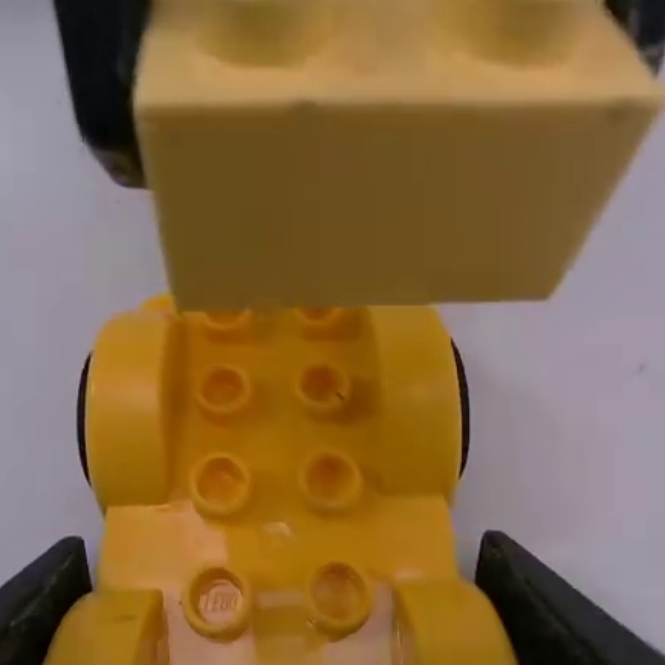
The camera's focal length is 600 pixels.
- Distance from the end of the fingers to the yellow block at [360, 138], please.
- 3 inches
